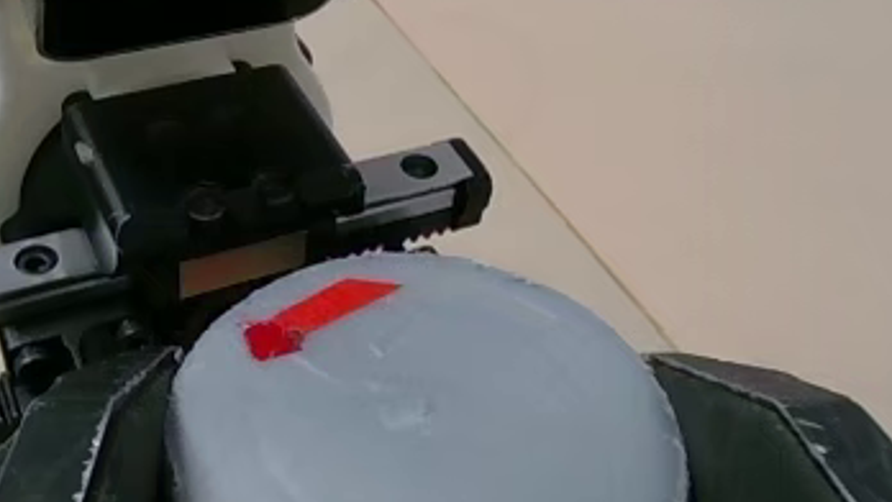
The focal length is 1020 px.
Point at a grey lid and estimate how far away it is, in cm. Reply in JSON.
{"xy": [424, 457], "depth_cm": 8.8}
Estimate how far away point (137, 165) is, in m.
0.143
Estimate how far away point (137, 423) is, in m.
0.085
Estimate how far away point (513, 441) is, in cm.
9.0
